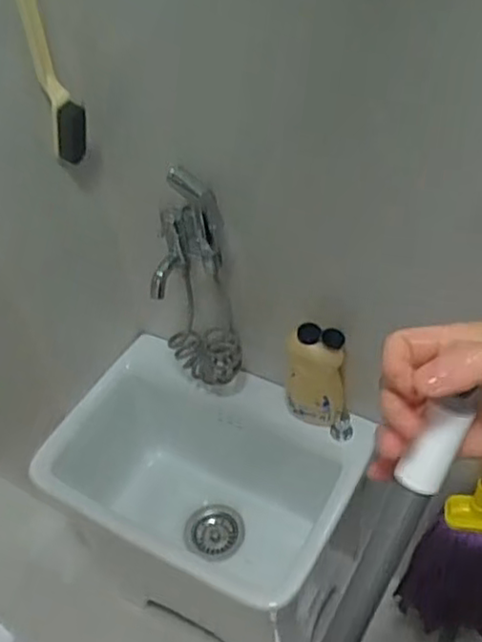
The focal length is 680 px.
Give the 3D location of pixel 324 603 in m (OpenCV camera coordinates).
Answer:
(0.151, 0.516, 1.227)

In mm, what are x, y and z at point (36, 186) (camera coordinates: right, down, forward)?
(-264, -173, 872)

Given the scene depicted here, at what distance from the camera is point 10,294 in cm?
102.1

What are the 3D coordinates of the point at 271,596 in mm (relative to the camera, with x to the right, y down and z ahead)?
(38, 346, 841)

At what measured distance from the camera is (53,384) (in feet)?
3.792

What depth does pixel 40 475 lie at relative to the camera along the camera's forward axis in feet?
3.126

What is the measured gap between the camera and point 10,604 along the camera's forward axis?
1.234 metres

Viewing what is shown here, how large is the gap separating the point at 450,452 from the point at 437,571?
68.7cm

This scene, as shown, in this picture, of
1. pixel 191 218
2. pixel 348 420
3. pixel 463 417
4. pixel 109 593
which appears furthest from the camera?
pixel 109 593

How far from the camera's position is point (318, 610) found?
1223 millimetres

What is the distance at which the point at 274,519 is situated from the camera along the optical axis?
1117 mm

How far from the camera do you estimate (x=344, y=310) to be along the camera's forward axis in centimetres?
98.7

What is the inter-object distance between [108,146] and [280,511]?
2.100 feet

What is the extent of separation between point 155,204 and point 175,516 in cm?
53.9

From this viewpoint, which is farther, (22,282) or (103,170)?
(22,282)

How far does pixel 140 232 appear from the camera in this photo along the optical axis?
95.3 cm

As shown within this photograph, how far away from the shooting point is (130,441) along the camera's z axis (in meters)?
1.109

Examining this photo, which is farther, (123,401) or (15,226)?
(123,401)

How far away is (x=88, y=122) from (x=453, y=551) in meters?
0.745

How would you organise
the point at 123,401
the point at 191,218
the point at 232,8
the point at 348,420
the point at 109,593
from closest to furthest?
1. the point at 232,8
2. the point at 191,218
3. the point at 348,420
4. the point at 123,401
5. the point at 109,593

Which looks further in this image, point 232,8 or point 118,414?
point 118,414

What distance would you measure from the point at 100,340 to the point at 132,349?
0.232 ft

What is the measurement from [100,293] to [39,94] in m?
0.337
